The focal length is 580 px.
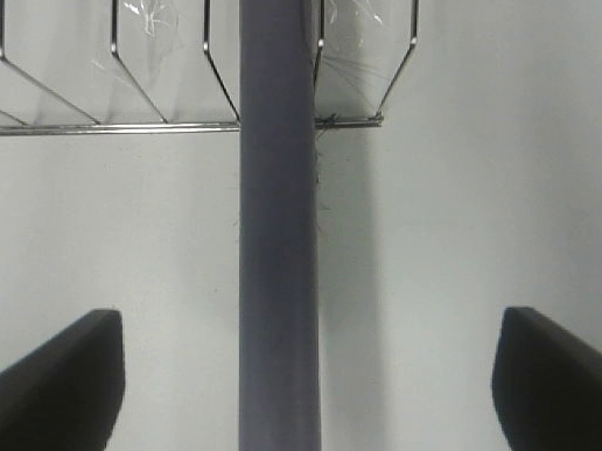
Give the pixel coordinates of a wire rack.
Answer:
[113,29]

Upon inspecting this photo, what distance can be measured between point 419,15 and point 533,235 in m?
0.136

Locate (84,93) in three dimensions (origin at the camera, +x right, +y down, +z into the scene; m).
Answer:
(-0.118, -0.072, 0.320)

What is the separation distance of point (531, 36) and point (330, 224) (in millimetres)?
151

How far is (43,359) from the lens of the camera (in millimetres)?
96

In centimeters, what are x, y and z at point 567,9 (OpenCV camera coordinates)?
(14.7, -11.9, 31.7)

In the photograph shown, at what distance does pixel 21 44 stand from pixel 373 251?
0.732 feet

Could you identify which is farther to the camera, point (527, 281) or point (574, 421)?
point (527, 281)

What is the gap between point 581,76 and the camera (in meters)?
0.317

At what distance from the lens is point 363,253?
0.318m

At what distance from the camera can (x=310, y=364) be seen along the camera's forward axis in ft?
0.675

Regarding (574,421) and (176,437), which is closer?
(574,421)

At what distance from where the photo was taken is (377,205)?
0.318 m

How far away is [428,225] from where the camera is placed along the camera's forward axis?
31.8cm

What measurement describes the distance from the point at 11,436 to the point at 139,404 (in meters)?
0.254

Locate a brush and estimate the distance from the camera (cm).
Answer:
(278, 288), 20.8 cm

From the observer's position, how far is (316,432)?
0.669 ft

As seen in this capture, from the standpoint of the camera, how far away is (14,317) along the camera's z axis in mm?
319
